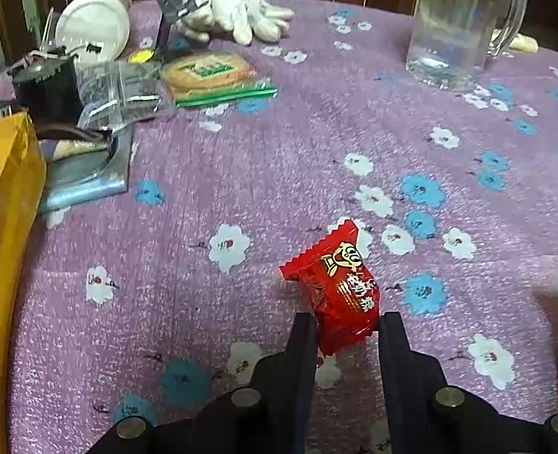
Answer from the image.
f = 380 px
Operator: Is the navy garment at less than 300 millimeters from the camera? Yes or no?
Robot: I can't tell, because I don't see any navy garment.
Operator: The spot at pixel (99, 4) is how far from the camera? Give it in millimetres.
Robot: 316 millimeters
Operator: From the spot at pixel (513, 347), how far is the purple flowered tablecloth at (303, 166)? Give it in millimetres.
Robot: 156 millimeters
